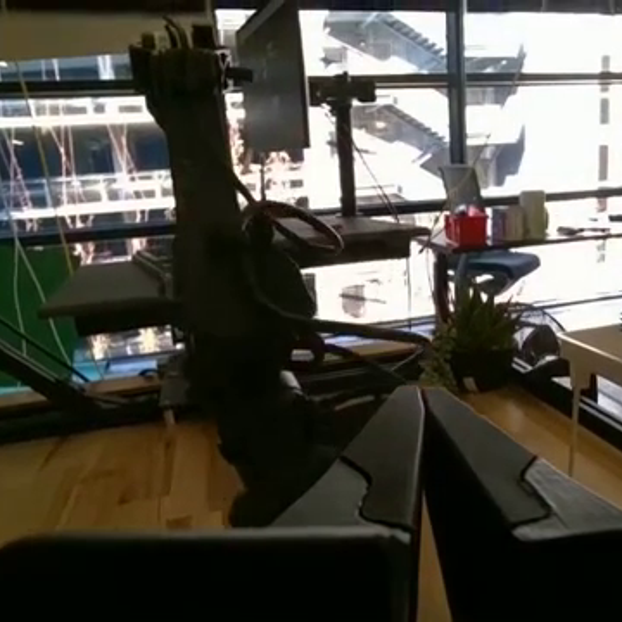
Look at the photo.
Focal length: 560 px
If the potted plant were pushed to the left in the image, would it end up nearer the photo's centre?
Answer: Yes
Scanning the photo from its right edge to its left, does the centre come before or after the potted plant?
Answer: After
